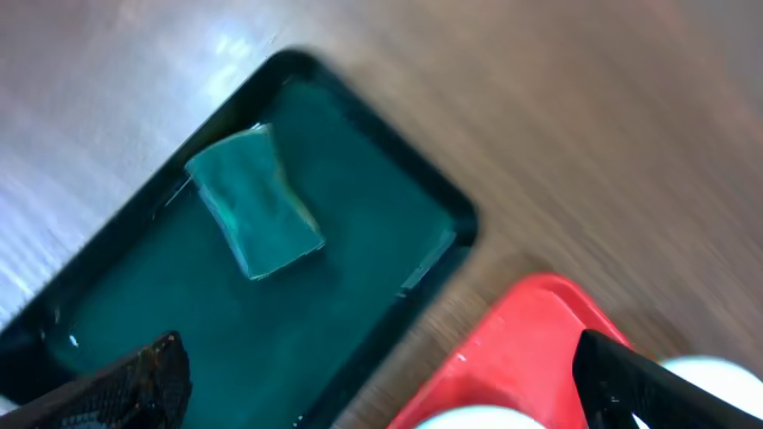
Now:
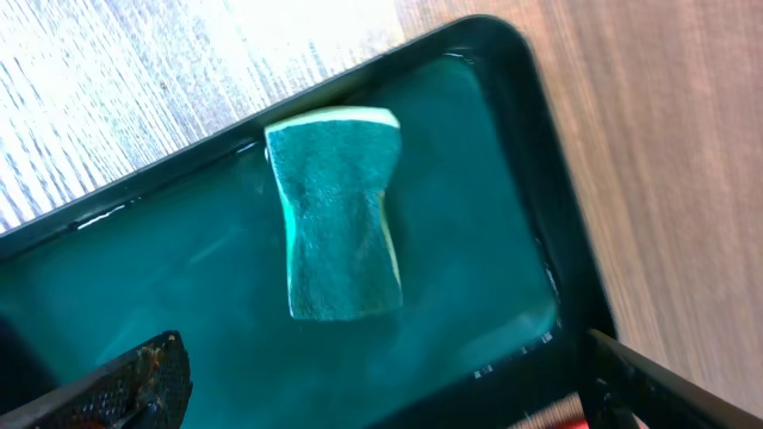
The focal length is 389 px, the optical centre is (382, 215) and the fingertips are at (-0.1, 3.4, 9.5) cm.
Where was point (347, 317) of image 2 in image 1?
[290, 261]
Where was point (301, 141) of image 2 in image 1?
[209, 161]
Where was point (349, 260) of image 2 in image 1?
[274, 224]
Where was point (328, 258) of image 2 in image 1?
[259, 228]
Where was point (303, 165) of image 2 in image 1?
[216, 174]
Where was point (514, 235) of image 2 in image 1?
[390, 174]
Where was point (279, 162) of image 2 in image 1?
[202, 179]
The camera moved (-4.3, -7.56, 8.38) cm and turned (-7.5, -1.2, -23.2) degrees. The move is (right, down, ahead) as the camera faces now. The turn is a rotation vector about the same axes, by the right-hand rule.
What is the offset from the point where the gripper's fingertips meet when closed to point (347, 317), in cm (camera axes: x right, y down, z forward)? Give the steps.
Same point in image 1: (290, 261)
Lens distortion: small
With the camera's turn undone = (290, 261) rotated by (7.5, 1.2, 23.2) degrees = (298, 173)
Shift in y = 173 - 317 = -144 px
Pixels from centre = 173 - 215 = -42 px
Depth = (focal length * move down - pixels from centre * move ahead) / shift = (389 * (-7.56) - (-42) * 8.38) / (-144) = (-2940.84 - (-351.96)) / (-144) = -2588.88 / (-144) = 18.0 cm
Right of the camera = (x - centre x) * depth / focal length = (347 - 382) * 18.0 / 389 = -1.6 cm
Down from the camera = (y - centre y) * depth / focal length = (317 - 215) * 18.0 / 389 = 4.7 cm
Offset = (right, down, depth) - fingertips = (-1.6, 4.7, 18.0) - (-0.1, 3.4, 9.5) = (-1.5, 1.3, 8.5) cm
Would the fingertips close on that exact spot? no
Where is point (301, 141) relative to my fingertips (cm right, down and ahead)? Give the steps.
Same point in image 1: (209, 161)
Lens distortion: small
With the camera's turn undone = (209, 161) rotated by (7.5, 1.2, 23.2) degrees = (259, 45)
Shift in y = 45 - 141 = -96 px
Pixels from centre = 45 - 215 = -170 px
Depth = (focal length * move down - pixels from centre * move ahead) / shift = (389 * (-7.56) - (-170) * 8.38) / (-96) = (-2940.84 - (-1424.6)) / (-96) = -1516.24 / (-96) = 15.8 cm
Right of the camera = (x - centre x) * depth / focal length = (301 - 382) * 15.8 / 389 = -3.3 cm
Down from the camera = (y - centre y) * depth / focal length = (141 - 215) * 15.8 / 389 = -3.0 cm
Offset = (right, down, depth) - fingertips = (-3.3, -3.0, 15.8) - (-0.1, 3.4, 9.5) = (-3.2, -6.4, 6.3) cm
Would the fingertips close on that exact spot? no
